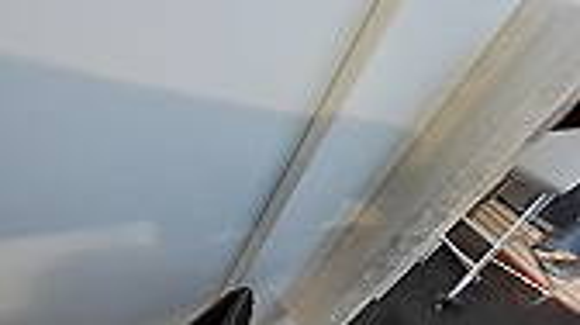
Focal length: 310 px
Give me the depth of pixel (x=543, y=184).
Somewhere near 1346 mm.
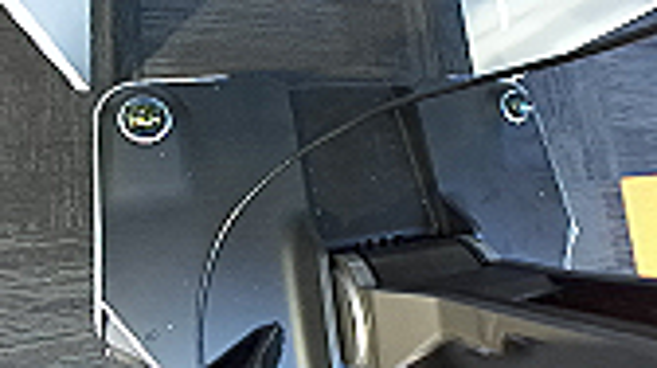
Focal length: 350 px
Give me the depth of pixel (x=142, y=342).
Somewhere near 353 mm.
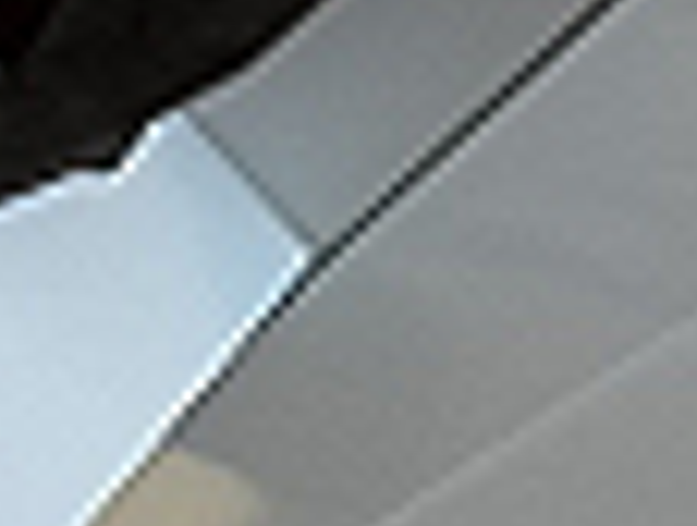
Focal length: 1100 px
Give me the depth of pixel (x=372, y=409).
Somewhere near 440 mm.
